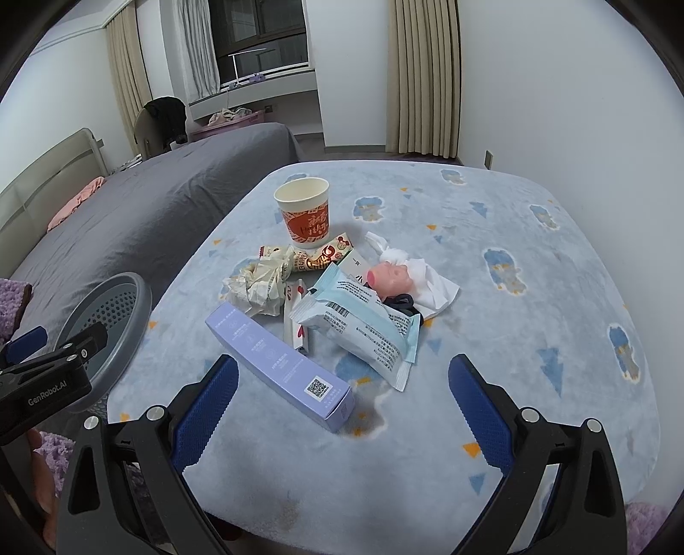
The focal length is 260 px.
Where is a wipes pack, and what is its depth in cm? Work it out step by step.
Pixel: (340, 309)
Endpoints: (311, 288), (415, 356)
Size in pixels = √((415 - 311)² + (356 - 288)²) = 124 px
Real size ≈ 11.2 cm
Distance from the camera = focal length × real size / size in pixels = 260 × 11.2 / 124 = 23.5 cm
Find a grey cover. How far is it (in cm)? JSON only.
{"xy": [153, 212], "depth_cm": 53.3}
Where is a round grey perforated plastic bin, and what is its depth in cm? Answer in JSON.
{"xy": [119, 303], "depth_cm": 37.5}
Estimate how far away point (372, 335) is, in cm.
21.2
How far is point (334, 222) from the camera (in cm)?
39.5
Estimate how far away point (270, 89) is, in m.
1.739
